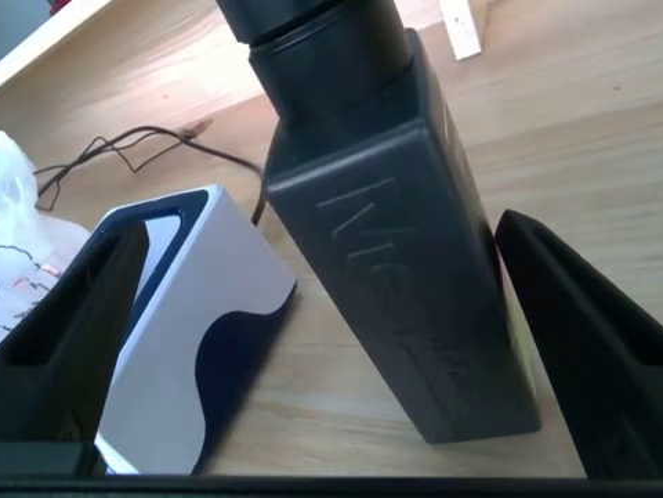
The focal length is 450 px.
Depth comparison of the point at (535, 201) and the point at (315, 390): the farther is the point at (535, 201).
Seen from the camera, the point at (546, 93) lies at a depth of 10 inches.
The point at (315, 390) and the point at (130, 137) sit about 23 inches from each other.
